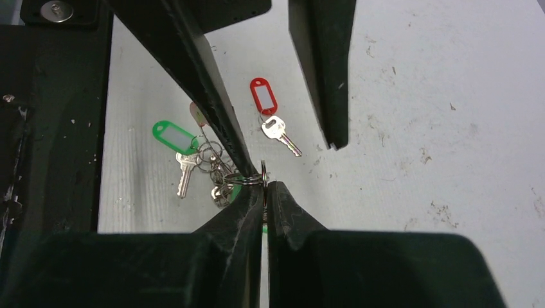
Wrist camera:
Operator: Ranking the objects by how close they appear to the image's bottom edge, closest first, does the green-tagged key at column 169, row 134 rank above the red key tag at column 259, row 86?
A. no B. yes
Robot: B. yes
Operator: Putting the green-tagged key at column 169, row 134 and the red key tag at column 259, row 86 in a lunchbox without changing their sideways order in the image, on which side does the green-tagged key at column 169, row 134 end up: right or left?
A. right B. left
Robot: B. left
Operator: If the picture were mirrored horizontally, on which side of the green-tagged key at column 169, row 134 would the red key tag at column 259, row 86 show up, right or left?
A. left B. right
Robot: A. left
